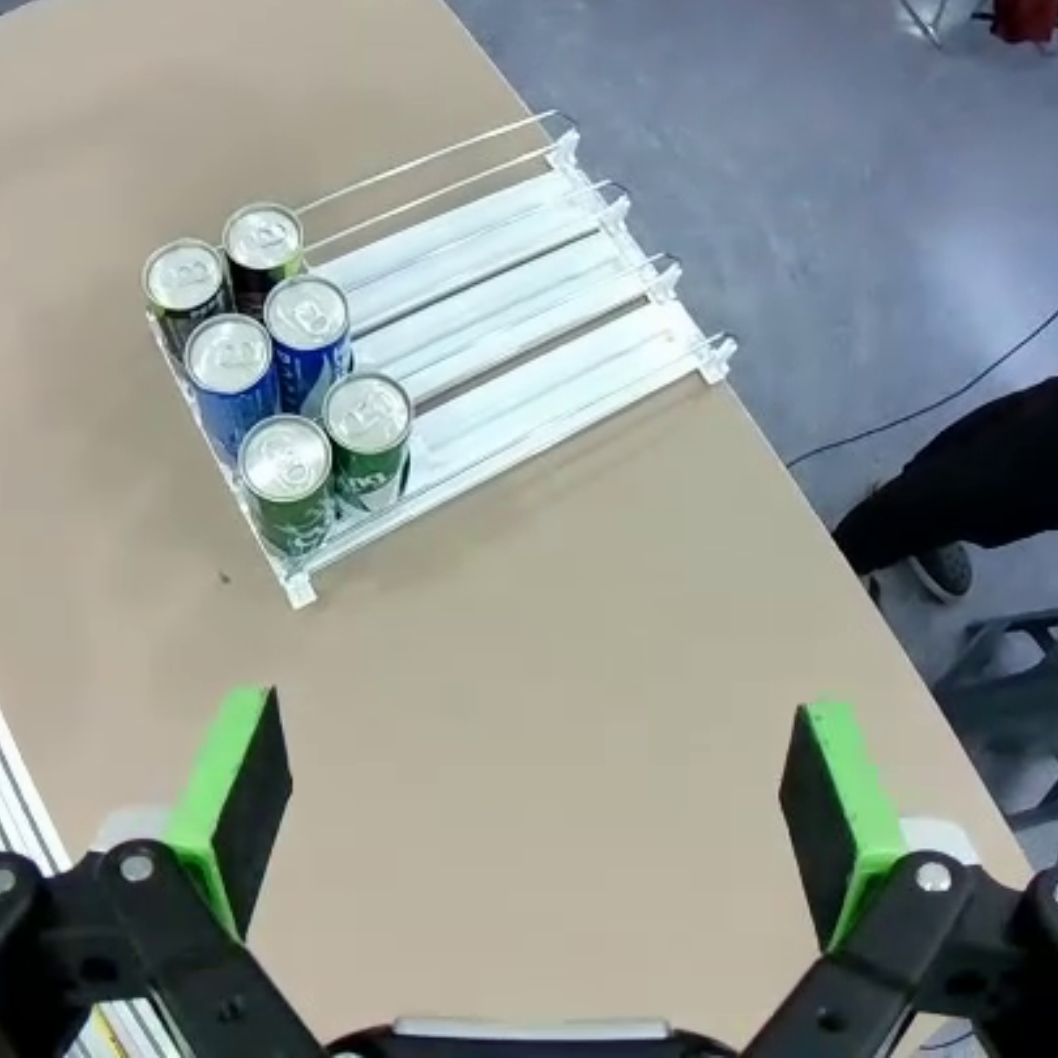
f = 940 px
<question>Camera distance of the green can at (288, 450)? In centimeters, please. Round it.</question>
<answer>Approximately 51 centimeters.</answer>
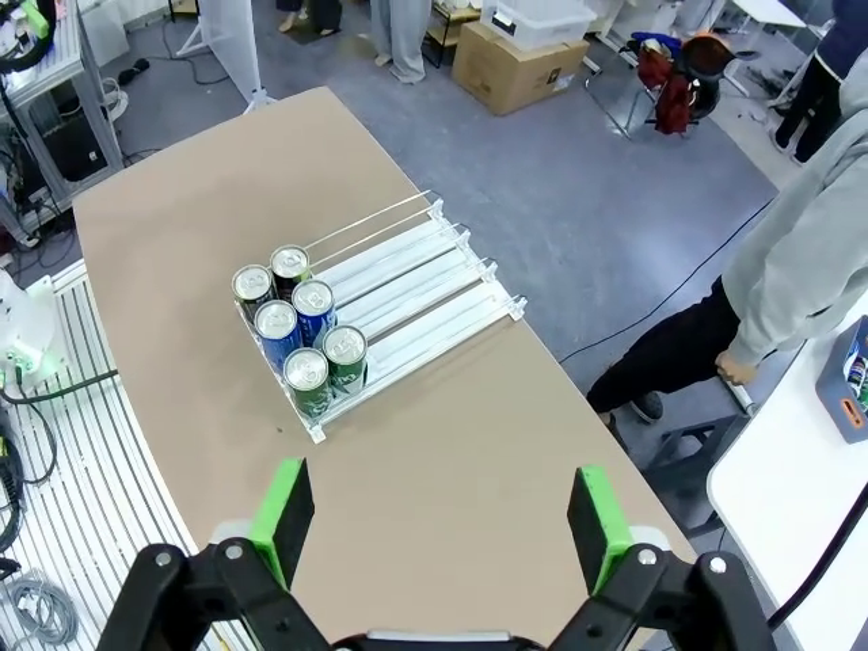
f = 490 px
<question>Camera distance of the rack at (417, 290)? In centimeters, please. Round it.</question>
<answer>Approximately 76 centimeters.</answer>
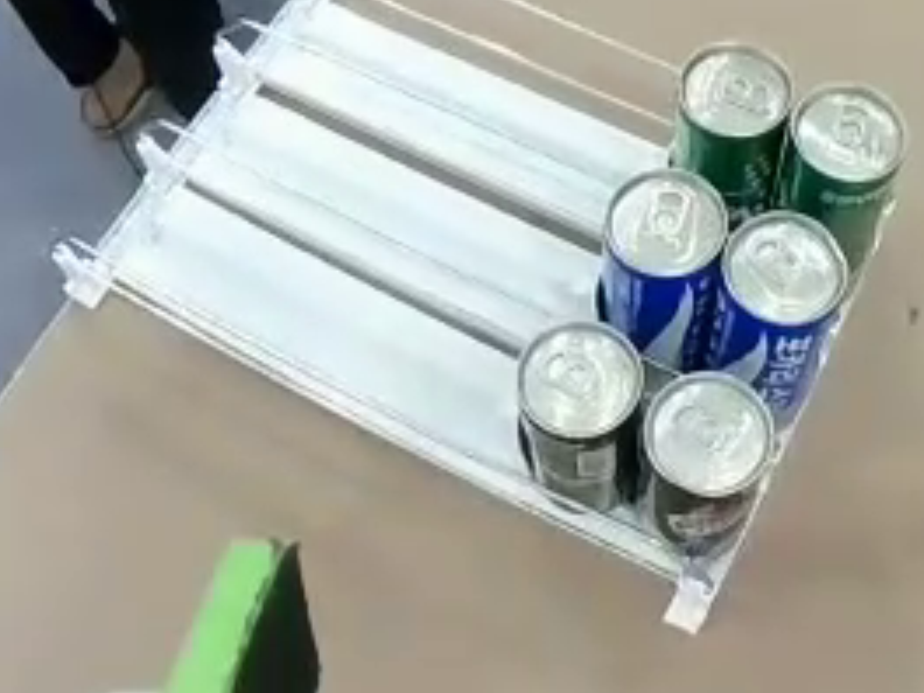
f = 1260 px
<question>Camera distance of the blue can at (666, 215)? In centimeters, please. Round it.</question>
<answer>Approximately 52 centimeters.</answer>
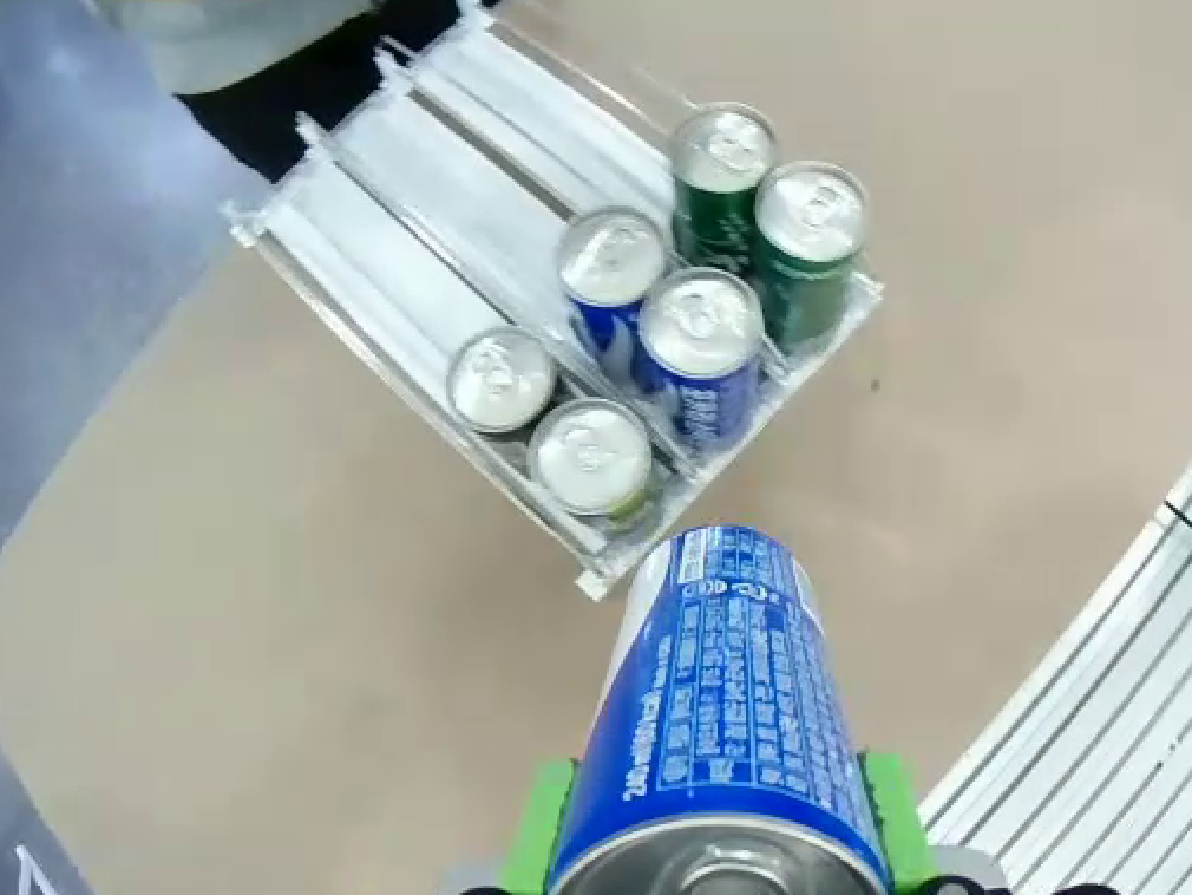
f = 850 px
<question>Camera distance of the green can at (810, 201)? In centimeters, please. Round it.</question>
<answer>Approximately 37 centimeters.</answer>
